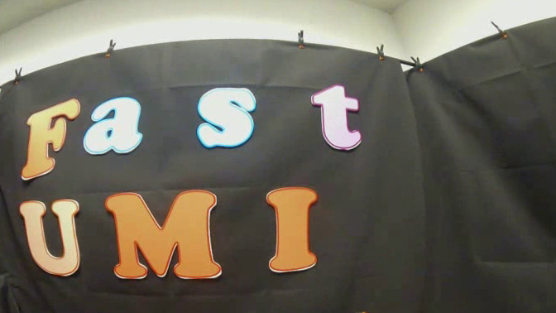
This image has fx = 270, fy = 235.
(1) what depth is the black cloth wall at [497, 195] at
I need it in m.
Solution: 0.682 m
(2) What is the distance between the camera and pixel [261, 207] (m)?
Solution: 0.856 m
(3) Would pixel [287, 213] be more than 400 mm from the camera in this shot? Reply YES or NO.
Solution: YES
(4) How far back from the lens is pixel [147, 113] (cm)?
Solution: 85.6 cm
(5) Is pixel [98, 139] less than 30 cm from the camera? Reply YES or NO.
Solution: NO
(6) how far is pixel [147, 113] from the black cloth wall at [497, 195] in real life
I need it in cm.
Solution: 126.2 cm
